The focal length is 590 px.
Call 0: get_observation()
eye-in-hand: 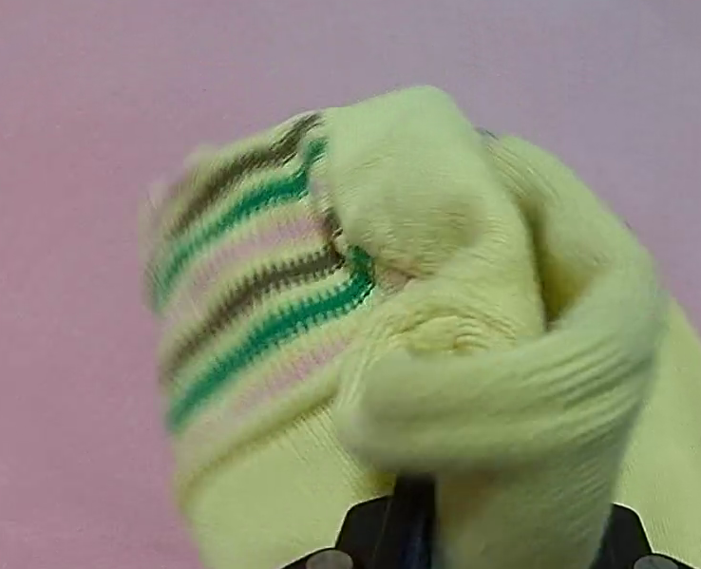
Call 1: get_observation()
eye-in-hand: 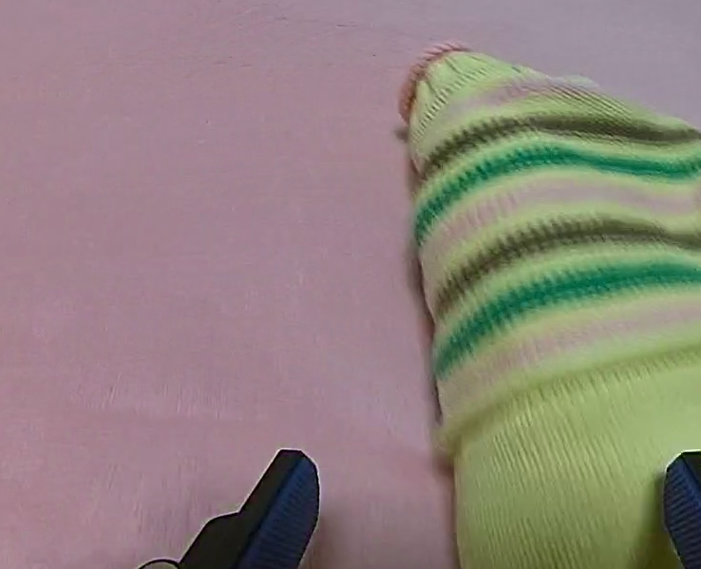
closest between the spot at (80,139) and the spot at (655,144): The spot at (655,144).
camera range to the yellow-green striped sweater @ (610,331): 13 cm.
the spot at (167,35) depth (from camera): 24 cm.
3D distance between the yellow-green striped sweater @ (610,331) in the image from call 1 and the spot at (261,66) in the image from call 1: 17 cm.
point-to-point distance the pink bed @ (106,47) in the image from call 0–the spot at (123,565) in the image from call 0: 33 cm.
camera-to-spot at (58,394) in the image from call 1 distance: 16 cm.
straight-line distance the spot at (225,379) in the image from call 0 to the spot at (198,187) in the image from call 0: 6 cm.
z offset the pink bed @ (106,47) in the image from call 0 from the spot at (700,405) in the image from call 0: 21 cm.
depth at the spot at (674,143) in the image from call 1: 17 cm.
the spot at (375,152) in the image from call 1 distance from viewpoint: 22 cm.
